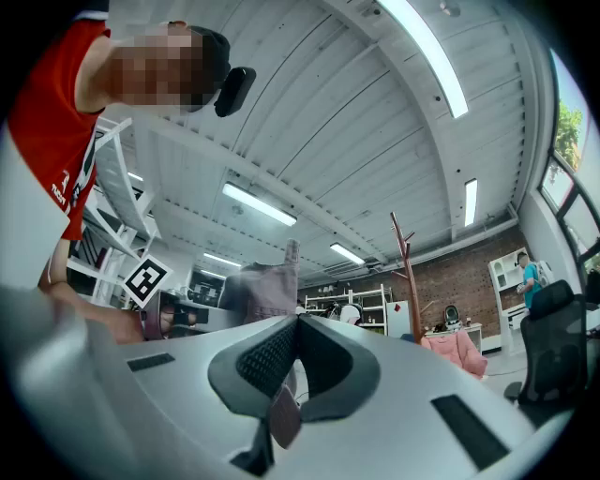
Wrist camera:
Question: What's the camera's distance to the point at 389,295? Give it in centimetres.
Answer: about 361 centimetres

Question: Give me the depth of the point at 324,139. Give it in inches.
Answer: about 58 inches

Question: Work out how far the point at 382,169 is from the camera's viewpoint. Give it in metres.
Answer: about 1.68 metres

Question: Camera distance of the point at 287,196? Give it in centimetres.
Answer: about 217 centimetres

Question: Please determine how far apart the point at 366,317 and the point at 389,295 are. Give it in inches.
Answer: about 37 inches

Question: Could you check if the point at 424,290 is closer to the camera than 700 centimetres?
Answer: yes

